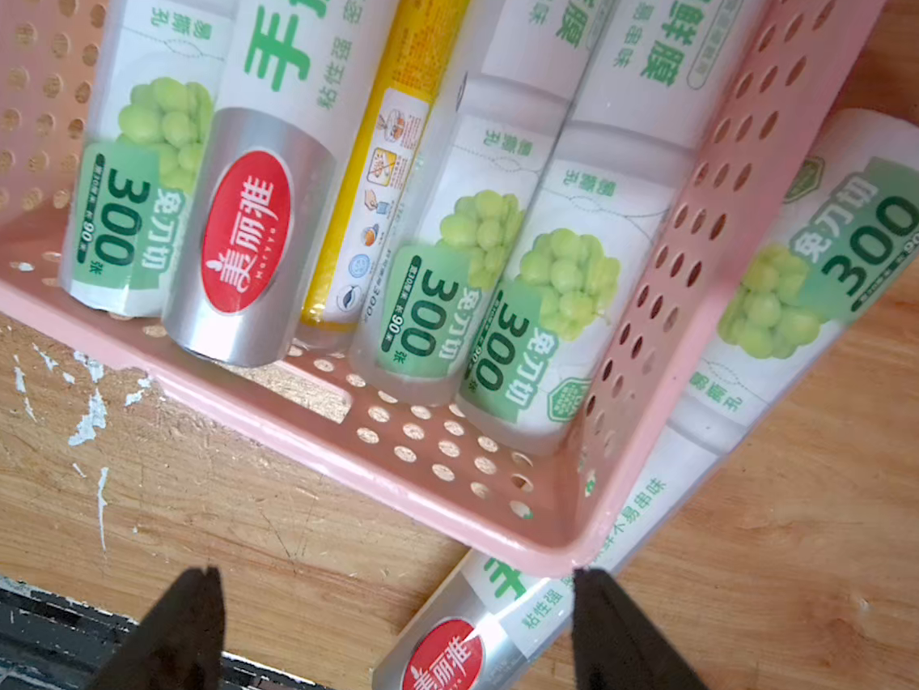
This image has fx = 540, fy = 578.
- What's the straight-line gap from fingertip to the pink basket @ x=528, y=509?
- About 0.111 m from the pink basket.
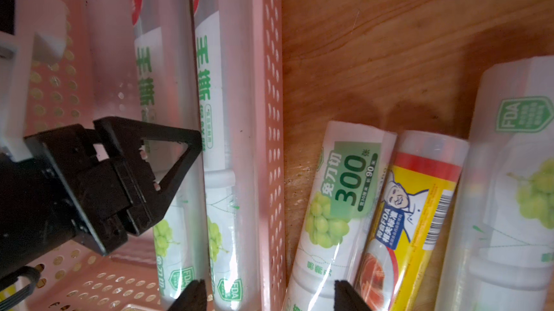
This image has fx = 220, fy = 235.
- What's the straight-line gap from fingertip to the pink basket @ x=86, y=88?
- About 0.303 m from the pink basket.
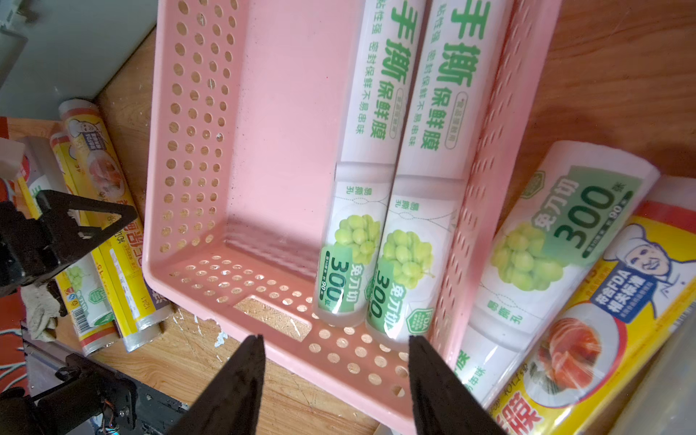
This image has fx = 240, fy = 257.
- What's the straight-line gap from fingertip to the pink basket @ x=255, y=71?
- About 0.261 m from the pink basket.
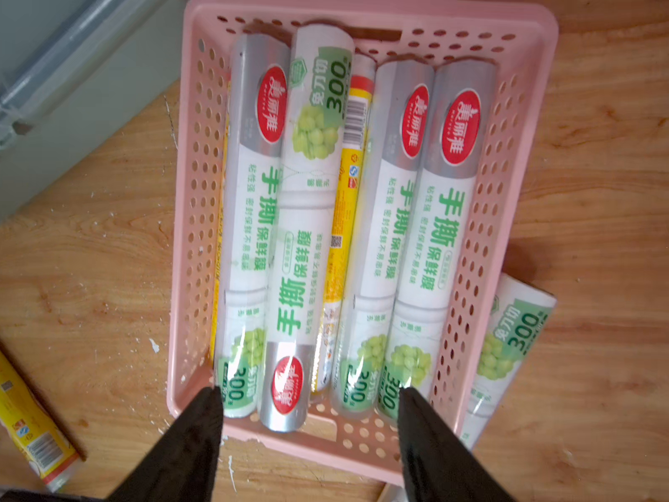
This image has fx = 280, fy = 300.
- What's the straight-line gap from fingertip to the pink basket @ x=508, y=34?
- About 0.238 m from the pink basket.
